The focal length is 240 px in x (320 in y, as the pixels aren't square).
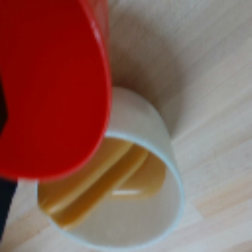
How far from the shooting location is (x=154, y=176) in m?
0.191

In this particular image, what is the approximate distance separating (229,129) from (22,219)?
9.98 inches

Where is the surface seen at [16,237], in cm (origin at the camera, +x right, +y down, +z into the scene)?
(-14.9, 11.4, 33.4)

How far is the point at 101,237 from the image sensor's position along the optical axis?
0.215 metres

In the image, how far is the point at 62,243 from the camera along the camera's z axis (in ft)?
1.104

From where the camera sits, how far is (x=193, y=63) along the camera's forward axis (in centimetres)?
17.2

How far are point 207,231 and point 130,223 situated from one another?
0.130 meters

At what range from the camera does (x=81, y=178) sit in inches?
6.11

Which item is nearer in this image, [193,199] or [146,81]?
[146,81]

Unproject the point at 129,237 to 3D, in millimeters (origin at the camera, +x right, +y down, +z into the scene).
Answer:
(2, 73, 213)

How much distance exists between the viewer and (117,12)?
0.154 m

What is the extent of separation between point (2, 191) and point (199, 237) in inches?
9.03

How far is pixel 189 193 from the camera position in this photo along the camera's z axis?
26.0 centimetres

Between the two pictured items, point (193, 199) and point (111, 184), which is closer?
point (111, 184)

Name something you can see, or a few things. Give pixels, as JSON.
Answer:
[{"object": "plate", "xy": [162, 148]}, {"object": "cup", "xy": [50, 83]}]

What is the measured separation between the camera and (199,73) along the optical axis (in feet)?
0.578

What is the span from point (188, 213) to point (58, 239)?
17.5 cm
